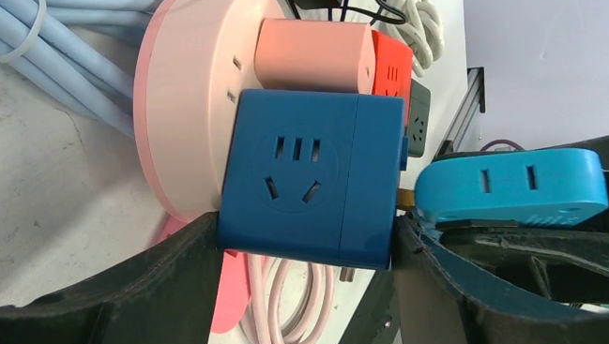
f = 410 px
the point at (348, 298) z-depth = 38.1 cm
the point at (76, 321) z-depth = 6.2 cm
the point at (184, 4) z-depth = 13.7 cm
